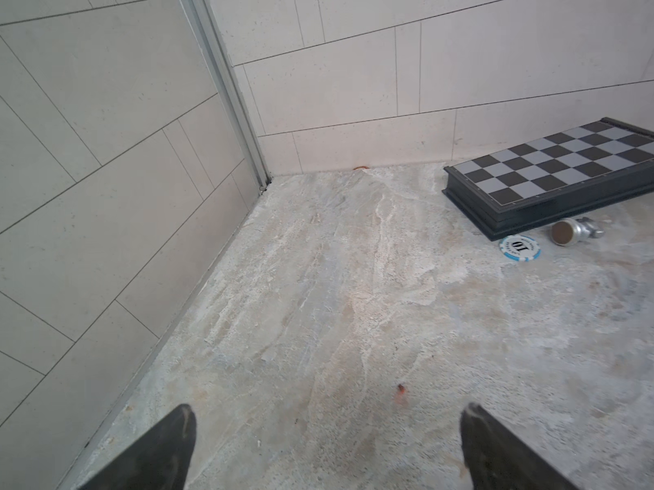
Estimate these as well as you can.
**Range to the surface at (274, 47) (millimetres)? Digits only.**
493

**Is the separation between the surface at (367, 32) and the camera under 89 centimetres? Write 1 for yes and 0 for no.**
1

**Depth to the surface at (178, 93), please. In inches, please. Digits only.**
17.8

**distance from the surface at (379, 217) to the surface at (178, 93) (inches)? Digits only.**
14.7

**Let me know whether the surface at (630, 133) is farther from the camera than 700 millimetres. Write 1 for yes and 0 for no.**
0

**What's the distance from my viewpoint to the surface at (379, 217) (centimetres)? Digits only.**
42.6

